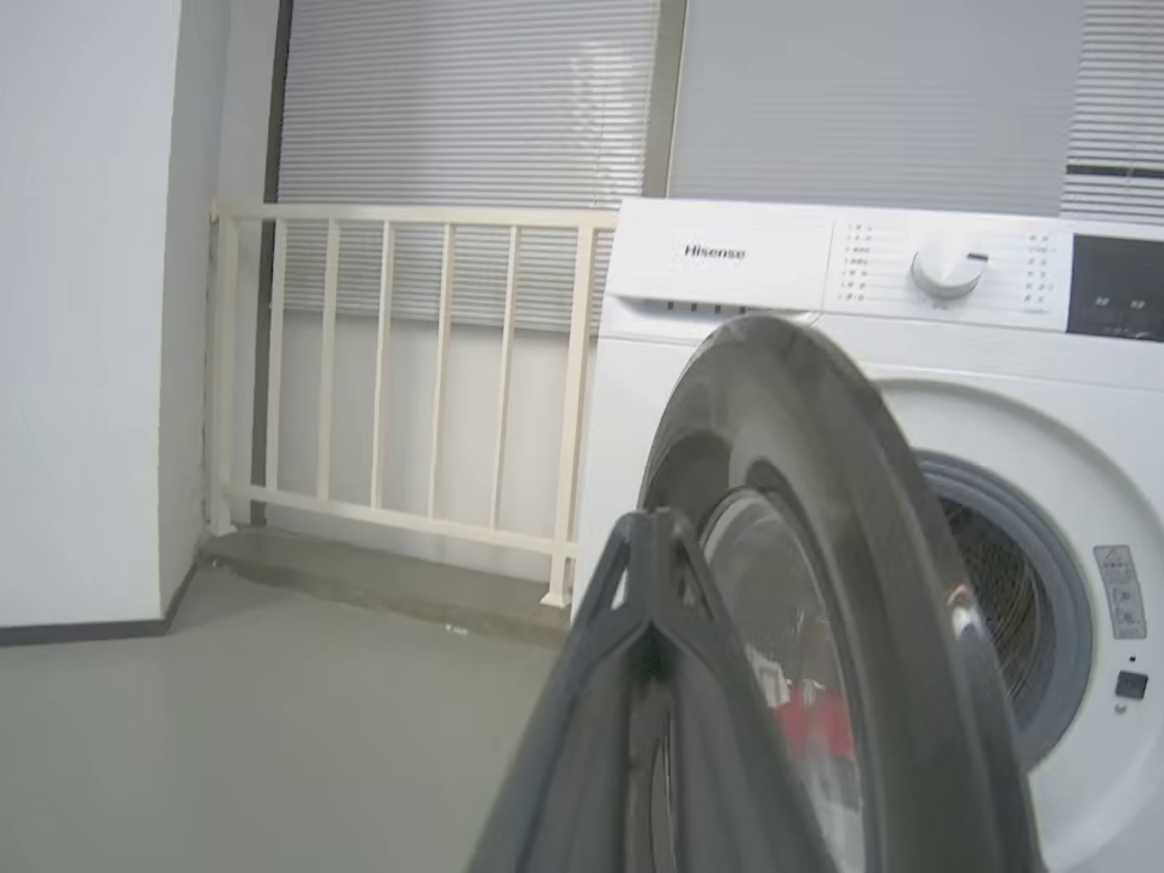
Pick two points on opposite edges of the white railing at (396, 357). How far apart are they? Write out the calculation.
True span ≈ 74.8 cm
Opposite edges: (376, 524), (415, 208)
Apparent span = √((415 − 376)² + (524 − 208)²) = 318 px
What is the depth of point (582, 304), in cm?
126.1
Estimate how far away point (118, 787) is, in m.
0.77
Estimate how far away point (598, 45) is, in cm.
124.9
